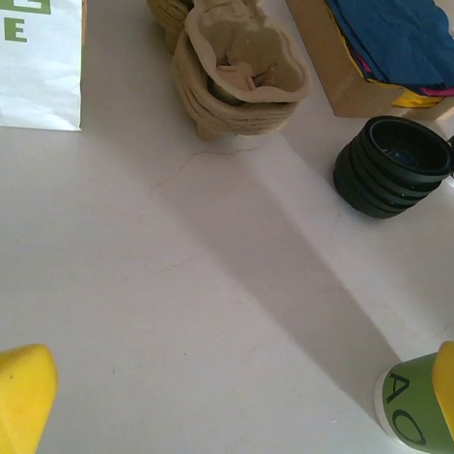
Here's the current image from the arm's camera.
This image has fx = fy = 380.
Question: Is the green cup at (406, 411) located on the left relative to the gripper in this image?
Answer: no

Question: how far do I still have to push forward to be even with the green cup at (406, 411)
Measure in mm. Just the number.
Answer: 119

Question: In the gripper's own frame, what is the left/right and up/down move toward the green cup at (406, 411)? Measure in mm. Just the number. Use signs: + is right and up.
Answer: 121, -171

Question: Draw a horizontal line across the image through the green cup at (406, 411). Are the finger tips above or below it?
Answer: above

